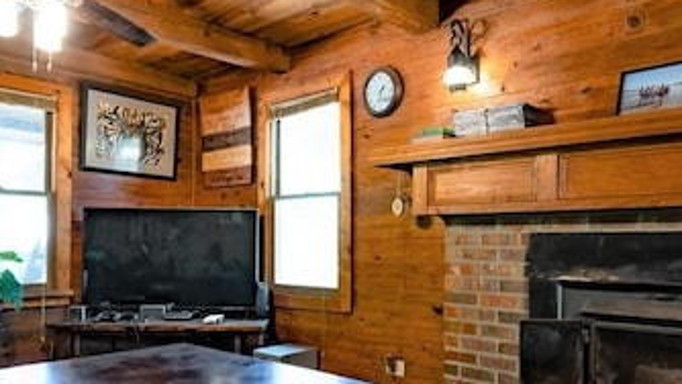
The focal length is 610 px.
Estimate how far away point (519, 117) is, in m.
2.775
